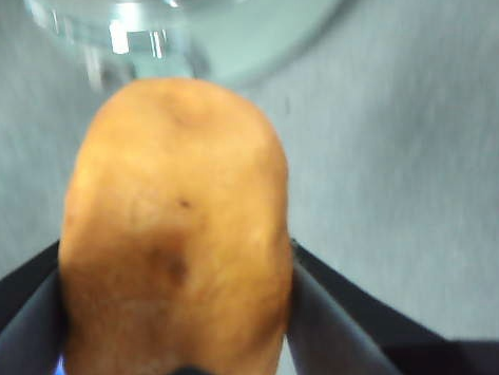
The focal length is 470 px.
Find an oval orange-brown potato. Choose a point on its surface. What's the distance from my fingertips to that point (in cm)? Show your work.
Where the fingertips would meet: at (183, 246), depth ≈ 13.4 cm
Oval orange-brown potato: at (176, 262), depth ≈ 8.6 cm
Ahead = object depth - fingertip depth = 8.6 - 13.4 = -4.8 cm
Right of the fingertips ≈ -0.1 cm
Down from the fingertips ≈ -0.6 cm
Straight-line distance = √(ahead² + right² + down²) = √((-4.8)² + (-0.1)² + (-0.6)²) = 4.8 cm
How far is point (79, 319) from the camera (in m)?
0.097
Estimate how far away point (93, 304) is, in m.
0.092
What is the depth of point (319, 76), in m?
0.357
